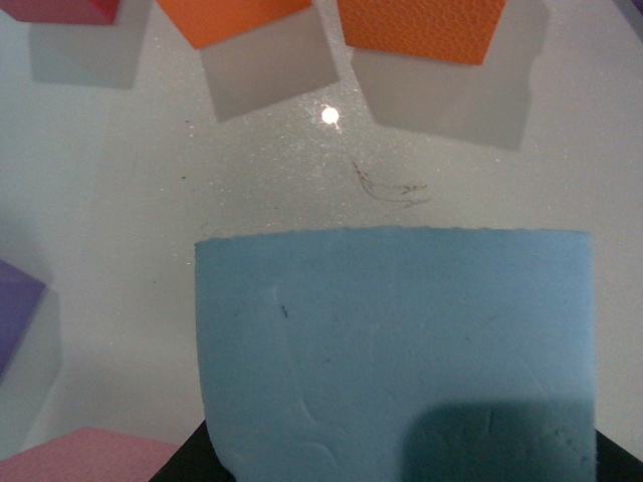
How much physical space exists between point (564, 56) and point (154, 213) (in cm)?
19.0

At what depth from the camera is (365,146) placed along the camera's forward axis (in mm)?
173

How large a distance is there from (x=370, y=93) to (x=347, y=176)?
0.126ft

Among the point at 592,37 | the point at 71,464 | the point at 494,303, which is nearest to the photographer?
the point at 494,303

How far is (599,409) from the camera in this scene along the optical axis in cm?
14.6

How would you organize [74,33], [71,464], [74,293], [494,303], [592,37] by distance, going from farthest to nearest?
[74,33] → [74,293] → [592,37] → [71,464] → [494,303]

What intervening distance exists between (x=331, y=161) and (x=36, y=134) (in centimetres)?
15.5

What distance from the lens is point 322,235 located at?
0.199ft

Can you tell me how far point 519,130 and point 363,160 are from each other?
0.065 meters

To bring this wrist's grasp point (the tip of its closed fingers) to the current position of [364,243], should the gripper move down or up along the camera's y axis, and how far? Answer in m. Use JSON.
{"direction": "up", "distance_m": 0.023}

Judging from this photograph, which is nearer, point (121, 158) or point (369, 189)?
point (369, 189)

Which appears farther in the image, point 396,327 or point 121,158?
point 121,158

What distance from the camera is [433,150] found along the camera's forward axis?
16.7 centimetres

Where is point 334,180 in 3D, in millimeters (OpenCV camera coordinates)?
(5, -28, 173)

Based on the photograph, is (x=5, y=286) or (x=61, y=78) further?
(x=61, y=78)

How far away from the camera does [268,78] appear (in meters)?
0.184

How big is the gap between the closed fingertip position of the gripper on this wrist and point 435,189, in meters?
0.088

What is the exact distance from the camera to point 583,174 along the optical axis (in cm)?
15.7

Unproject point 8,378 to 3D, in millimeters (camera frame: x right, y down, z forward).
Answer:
(-147, 62, 186)

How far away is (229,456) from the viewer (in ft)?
0.204

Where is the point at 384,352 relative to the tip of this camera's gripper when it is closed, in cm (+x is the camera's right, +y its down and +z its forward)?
(0.1, -0.7, -4.3)

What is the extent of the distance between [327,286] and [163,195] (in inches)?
5.91

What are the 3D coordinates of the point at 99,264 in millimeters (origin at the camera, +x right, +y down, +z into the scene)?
(-104, 9, 187)

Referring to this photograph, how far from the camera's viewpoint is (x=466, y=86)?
0.552 feet

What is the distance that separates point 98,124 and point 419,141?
0.156m

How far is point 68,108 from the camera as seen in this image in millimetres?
202

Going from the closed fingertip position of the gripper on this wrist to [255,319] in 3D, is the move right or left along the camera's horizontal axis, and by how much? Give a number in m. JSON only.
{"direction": "left", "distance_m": 0.018}
